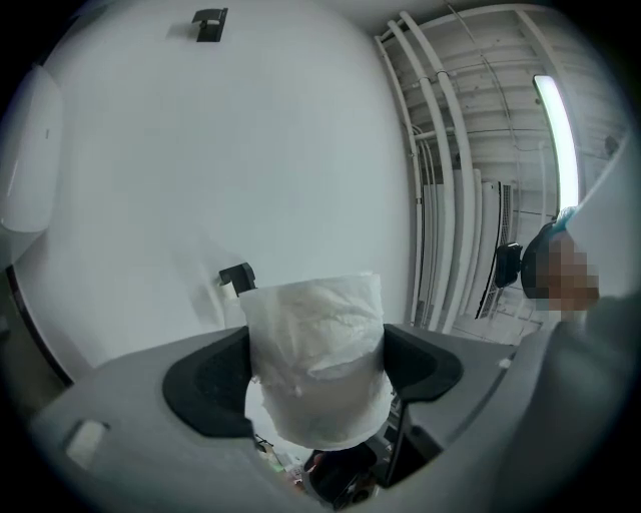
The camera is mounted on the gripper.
- Please tell me whether the spot at pixel (361, 182) or the spot at pixel (455, 209) is farther from the camera.
- the spot at pixel (455, 209)
- Depth to the spot at pixel (214, 229), please. A rough figure will do. Write numbers in words.
- four hundred thirty-two millimetres
- I'm wondering how far the spot at pixel (455, 209) is from the spot at pixel (216, 290). A rough figure will do. Write numbers in words.
- one thousand seven hundred thirty-six millimetres
- what is the distance from camera to the spot at pixel (455, 263) minus the distance to the spot at pixel (305, 167)
A rough figure will do. Write numbers in words.
- five hundred seventy-five millimetres
